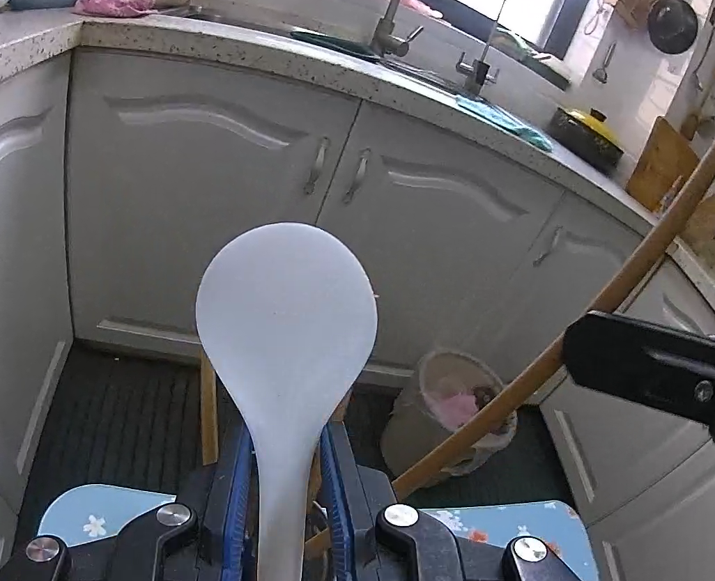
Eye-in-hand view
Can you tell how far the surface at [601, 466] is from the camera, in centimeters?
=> approximately 102.8 centimeters
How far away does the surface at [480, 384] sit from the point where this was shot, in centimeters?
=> approximately 102.9 centimeters
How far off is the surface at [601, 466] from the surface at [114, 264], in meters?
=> approximately 1.343 meters
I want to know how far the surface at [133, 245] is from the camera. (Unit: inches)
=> approximately 28.3 inches
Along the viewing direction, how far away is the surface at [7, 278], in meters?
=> approximately 0.442 meters
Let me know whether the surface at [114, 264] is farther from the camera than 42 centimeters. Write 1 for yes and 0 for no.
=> 1
